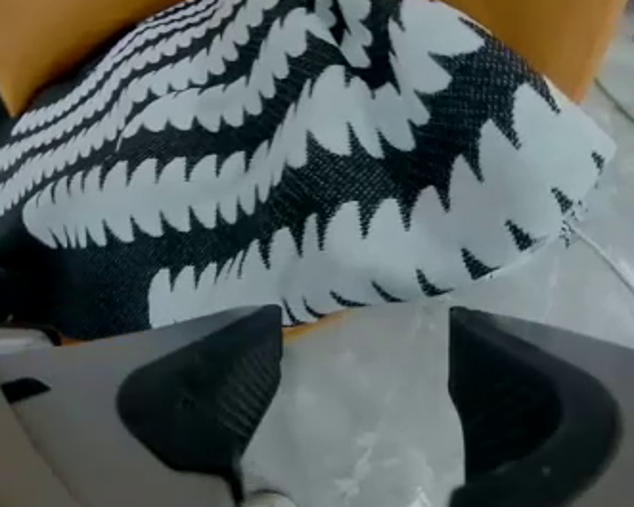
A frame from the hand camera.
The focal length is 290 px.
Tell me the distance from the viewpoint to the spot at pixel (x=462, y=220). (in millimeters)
89
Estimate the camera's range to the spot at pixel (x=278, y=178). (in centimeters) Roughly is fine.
13
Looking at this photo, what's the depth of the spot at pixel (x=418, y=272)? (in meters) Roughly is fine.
0.10
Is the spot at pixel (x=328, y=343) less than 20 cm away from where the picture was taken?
No
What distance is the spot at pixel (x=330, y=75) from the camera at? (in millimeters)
114
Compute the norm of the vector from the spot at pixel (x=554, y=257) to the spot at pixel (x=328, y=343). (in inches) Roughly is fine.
16
